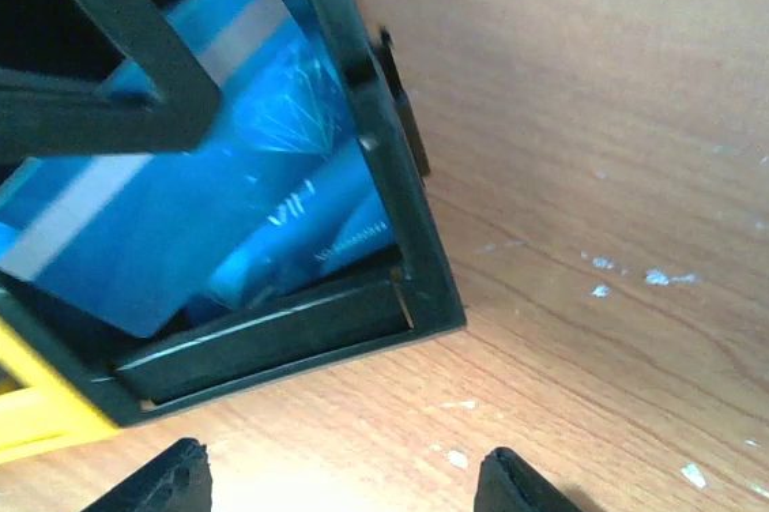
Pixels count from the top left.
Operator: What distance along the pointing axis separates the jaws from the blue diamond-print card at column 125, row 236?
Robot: 0.058 m
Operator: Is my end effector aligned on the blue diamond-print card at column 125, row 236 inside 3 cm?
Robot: No
